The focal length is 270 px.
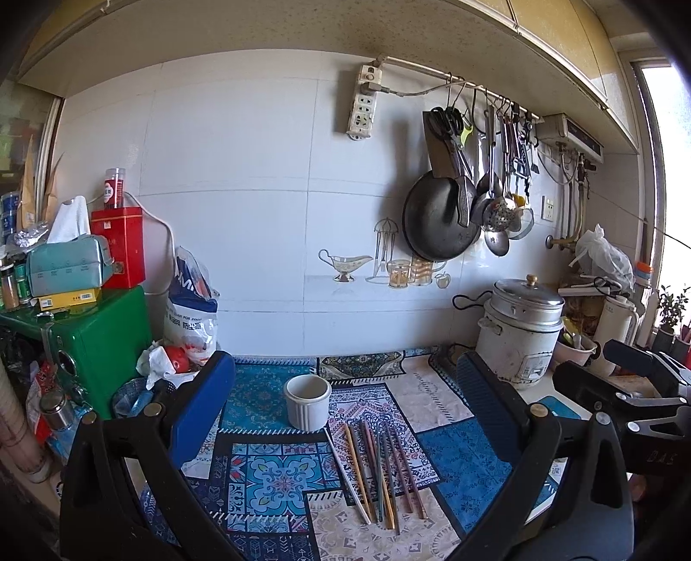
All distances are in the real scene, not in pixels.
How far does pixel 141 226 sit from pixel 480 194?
2.844 ft

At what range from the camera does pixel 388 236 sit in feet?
2.162

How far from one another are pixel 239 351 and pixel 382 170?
59.7 cm

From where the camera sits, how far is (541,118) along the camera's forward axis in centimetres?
56.1

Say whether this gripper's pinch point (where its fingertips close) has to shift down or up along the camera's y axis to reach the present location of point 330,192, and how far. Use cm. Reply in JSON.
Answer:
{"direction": "up", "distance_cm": 23.5}

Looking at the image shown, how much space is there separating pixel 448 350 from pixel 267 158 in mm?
731

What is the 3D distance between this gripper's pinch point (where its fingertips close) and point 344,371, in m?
0.618

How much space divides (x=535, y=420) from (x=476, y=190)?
671 mm

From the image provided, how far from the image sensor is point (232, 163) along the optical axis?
53.8 centimetres

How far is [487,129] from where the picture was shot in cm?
55.0

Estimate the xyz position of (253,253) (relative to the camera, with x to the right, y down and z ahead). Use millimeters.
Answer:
(-219, -58, 603)

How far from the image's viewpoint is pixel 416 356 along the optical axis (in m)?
0.740

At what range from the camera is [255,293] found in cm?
62.9

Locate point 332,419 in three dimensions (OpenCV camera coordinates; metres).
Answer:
(-0.030, 0.309, 0.522)

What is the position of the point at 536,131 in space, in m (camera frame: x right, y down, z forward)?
(0.681, -0.523, 0.660)

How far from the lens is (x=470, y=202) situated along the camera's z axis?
595 millimetres

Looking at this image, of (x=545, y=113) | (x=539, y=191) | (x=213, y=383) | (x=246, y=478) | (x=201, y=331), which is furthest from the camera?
(x=539, y=191)

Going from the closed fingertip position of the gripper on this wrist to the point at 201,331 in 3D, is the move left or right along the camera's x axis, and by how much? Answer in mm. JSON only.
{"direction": "left", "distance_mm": 307}

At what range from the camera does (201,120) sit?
1.606 feet

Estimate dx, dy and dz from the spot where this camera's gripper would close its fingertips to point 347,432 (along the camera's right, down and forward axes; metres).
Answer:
(0.004, 0.283, 0.352)

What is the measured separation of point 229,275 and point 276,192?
229 mm

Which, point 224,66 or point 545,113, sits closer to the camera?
point 224,66

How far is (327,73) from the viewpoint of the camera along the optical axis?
1.698ft

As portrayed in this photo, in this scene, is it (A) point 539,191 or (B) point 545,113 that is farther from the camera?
(A) point 539,191

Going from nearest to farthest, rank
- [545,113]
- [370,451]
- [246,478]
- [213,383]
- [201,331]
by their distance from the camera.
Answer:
1. [213,383]
2. [246,478]
3. [370,451]
4. [201,331]
5. [545,113]

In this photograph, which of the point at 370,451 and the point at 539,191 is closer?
the point at 370,451

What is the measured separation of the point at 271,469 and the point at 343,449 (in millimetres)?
144
